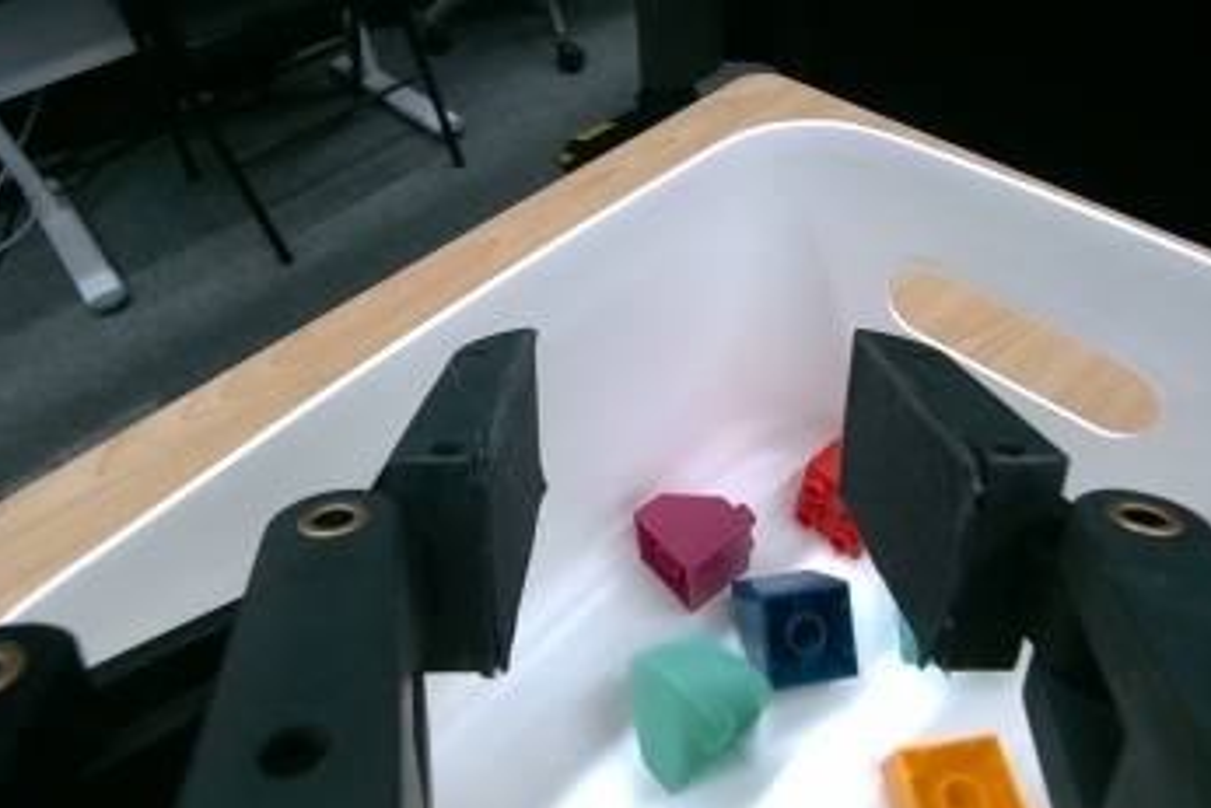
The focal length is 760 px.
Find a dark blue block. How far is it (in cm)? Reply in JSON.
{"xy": [799, 627], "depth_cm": 25.1}
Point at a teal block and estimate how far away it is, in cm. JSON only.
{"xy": [694, 701], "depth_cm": 22.1}
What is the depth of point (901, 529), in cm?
9.7
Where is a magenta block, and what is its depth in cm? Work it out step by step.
Pixel: (694, 547)
Edge pixels: (659, 498), (736, 574)
Span in the image = sqrt((736 - 659)^2 + (574 - 498)^2) = 108 px
Physical span ≈ 3.9 cm
Depth = focal length * physical span / span in the image = 760 * 3.9 / 108 = 27.4 cm
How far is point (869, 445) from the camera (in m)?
0.106
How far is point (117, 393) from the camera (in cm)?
132.5
